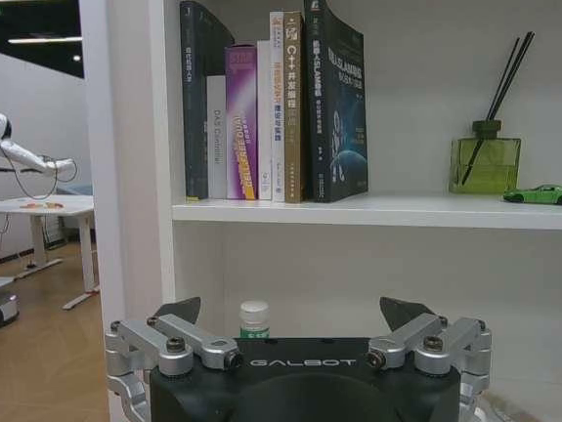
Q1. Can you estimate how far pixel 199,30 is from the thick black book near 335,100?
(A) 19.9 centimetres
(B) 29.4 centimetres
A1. (A)

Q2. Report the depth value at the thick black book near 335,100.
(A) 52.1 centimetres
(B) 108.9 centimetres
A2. (A)

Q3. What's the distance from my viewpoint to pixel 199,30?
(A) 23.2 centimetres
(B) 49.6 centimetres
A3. (B)

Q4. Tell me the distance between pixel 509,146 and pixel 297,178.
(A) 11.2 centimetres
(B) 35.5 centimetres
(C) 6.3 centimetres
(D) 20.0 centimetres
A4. (B)

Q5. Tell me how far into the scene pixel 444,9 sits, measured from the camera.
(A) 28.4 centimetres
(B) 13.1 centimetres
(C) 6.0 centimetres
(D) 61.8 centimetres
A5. (D)

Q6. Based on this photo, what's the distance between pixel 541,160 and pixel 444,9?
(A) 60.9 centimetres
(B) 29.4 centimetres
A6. (B)

